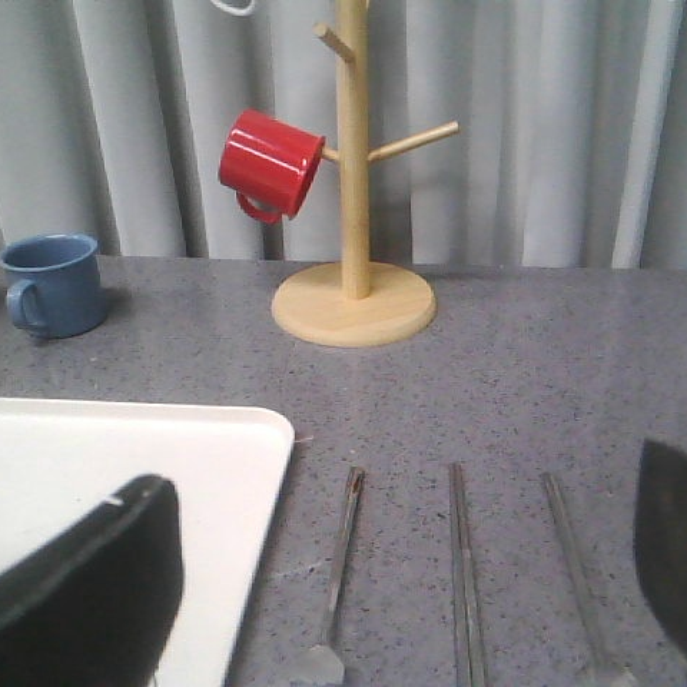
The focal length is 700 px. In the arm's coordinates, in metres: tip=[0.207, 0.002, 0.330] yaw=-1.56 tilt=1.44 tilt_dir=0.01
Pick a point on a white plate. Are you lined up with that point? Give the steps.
White plate: pixel (29, 464)
Where the gripper would land if it went straight down: below the image
Gap right in the image: about -0.251 m
Gap up in the image: about 0.271 m
Image right, in the arm's axes = (cos(yaw), sin(yaw)) = (cos(-1.56), sin(-1.56)) = (0.011, -1.000)
Image up, in the arm's axes = (-sin(yaw), cos(yaw)) = (1.000, 0.011)
Move = gap right * image right + gap up * image up = -0.251 * (0.011, -1.000) + 0.271 * (1.000, 0.011) = (0.268, 0.254) m
Target = tip + move = (0.207, 0.002) + (0.268, 0.254) = (0.475, 0.256) m
Distance to move = sqrt(0.268^2 + 0.254^2) = 0.369 m
Lined up (within 0.02 m)? 0.369 >= 0.02, so no
